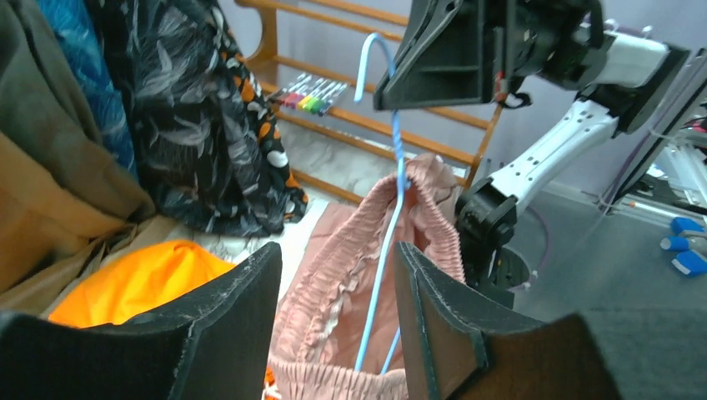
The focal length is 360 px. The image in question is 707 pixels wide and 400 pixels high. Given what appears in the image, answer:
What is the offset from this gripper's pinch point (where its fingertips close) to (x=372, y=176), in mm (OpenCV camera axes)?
(39, -77, 603)

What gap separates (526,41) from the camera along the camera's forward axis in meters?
0.28

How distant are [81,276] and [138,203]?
114 millimetres

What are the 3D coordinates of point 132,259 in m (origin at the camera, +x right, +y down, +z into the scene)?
(-0.281, 0.070, 0.450)

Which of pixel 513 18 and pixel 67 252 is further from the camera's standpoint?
pixel 67 252

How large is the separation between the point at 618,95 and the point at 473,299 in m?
0.56

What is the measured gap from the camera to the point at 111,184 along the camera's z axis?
0.41 m

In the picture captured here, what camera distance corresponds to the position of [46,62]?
294mm

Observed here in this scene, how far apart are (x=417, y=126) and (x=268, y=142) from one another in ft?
1.00

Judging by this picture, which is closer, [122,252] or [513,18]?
[513,18]

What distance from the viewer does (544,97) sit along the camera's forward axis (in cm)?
71.2

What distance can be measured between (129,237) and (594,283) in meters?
0.74

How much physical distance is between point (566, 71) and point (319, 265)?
0.28 m

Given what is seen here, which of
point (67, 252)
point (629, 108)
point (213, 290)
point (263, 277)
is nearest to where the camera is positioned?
point (213, 290)

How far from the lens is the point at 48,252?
16.62 inches

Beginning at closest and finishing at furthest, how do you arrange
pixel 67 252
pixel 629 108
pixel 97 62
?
pixel 97 62 → pixel 67 252 → pixel 629 108

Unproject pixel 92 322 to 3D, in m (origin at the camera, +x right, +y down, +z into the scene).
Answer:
(-0.278, 0.125, 0.376)

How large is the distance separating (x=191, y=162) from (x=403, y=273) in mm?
433

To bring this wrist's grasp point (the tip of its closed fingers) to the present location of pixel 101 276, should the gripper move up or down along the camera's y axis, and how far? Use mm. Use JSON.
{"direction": "down", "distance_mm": 68}

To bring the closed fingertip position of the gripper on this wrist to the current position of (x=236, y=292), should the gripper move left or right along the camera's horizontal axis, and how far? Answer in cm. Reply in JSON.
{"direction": "left", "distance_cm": 2.3}

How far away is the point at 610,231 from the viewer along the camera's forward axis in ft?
2.33

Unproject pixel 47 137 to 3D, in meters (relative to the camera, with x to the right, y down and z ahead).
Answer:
(-0.278, -0.059, 0.320)

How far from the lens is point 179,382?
0.06 metres

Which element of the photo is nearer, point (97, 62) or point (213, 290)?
point (213, 290)

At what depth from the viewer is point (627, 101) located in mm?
491

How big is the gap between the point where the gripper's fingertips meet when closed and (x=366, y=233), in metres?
0.12

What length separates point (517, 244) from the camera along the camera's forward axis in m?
0.66
